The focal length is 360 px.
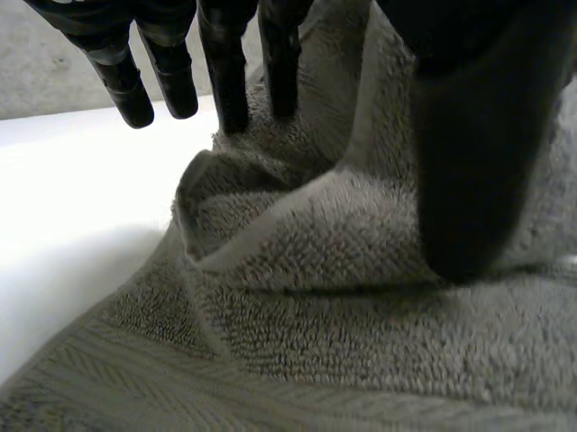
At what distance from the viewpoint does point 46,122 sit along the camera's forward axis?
497mm

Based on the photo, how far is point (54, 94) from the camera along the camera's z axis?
0.550 m

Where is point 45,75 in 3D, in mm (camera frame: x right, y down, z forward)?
(-370, -219, 533)

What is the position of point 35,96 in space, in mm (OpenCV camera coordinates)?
(-384, -186, 531)

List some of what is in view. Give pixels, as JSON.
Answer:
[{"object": "towel", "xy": [315, 325]}]

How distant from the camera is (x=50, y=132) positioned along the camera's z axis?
1.467 ft

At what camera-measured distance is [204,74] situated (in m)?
0.784

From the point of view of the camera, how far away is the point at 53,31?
0.526 meters

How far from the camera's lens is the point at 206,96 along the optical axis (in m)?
0.780

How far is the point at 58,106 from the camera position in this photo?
0.557 m

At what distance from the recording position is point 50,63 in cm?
53.4
